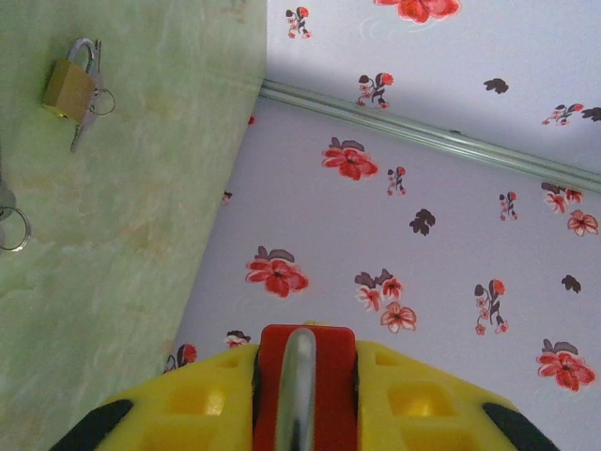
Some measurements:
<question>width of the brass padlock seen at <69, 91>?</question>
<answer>2.2 centimeters</answer>
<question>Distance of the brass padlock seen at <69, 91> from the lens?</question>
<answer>18.2 centimeters</answer>
